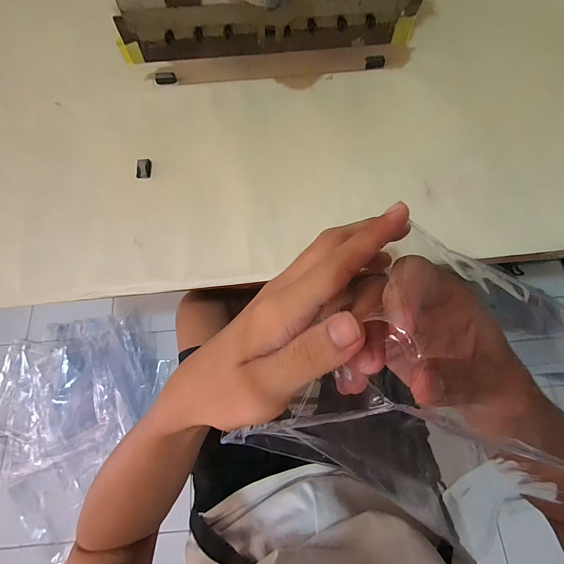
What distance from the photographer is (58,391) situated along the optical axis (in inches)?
39.97

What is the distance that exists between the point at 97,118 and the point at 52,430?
1.071 metres

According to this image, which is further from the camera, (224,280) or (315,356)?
(224,280)

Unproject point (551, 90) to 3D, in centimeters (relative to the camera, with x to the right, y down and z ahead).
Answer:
(32.8, -23.3, 36.2)

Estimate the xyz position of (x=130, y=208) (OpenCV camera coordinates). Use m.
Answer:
(-0.162, -0.079, 0.319)

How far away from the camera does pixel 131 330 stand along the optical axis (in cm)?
107.5

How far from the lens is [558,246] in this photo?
0.977ft

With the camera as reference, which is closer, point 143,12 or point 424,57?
point 143,12

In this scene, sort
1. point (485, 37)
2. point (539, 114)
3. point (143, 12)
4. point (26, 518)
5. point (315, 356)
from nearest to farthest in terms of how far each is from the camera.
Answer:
point (315, 356) < point (143, 12) < point (539, 114) < point (485, 37) < point (26, 518)

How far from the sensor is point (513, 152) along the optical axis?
0.338m

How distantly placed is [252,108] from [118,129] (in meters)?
0.158

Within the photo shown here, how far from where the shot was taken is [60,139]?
35.4 centimetres

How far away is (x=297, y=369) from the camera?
0.134 m

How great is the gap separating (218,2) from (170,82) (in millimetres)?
135

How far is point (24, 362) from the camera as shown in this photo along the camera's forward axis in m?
1.105

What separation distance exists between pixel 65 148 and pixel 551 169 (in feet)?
1.818

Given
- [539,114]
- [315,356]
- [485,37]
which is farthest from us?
[485,37]

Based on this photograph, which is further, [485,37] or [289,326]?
[485,37]

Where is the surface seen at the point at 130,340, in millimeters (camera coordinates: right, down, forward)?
(-544, 210, 1067)

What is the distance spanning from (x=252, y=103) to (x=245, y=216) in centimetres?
15.6

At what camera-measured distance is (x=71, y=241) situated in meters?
0.308

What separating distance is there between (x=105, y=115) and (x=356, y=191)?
1.032 ft

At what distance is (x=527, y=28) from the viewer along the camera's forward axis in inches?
15.09
